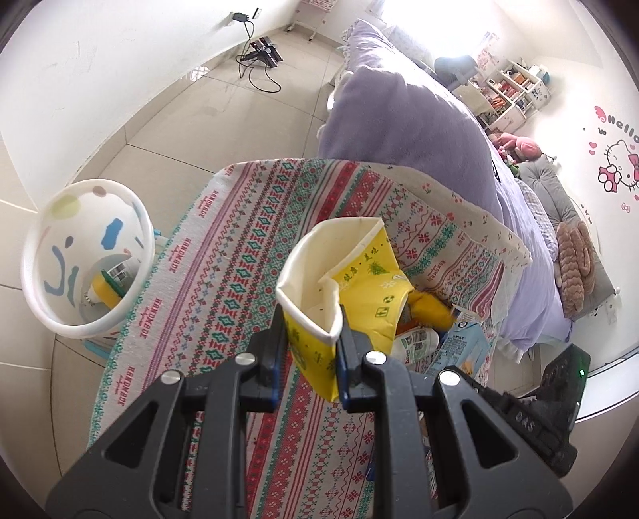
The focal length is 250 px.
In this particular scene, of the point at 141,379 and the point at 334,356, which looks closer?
the point at 334,356

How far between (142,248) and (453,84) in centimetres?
230.8

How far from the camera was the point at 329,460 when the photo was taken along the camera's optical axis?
183 millimetres

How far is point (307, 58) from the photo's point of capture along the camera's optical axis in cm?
141.9

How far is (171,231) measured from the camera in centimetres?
51.4

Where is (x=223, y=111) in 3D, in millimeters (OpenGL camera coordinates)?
(-321, 522, -764)

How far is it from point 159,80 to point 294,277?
2.780 feet

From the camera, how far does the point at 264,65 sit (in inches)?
42.45

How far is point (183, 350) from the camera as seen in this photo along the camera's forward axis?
0.180m

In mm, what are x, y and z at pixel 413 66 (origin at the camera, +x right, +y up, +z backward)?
(513, 917, -866)

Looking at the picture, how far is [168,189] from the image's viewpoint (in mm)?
550

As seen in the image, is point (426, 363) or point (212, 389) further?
point (426, 363)

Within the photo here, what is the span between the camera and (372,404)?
0.213 feet

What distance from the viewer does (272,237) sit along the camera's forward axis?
270mm

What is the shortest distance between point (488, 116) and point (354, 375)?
328.9cm

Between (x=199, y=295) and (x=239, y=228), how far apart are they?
85 mm

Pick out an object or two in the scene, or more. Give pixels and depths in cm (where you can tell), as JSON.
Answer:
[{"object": "crushed yellow paper cup", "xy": [332, 296], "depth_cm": 11.2}, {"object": "striped woven cloth", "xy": [224, 288], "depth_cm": 22.2}, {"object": "white bin", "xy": [86, 260]}, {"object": "lilac duvet", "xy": [407, 120], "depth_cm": 23.1}, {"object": "Hello Kitty wall sticker", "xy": [617, 164]}]

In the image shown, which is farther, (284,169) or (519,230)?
(519,230)
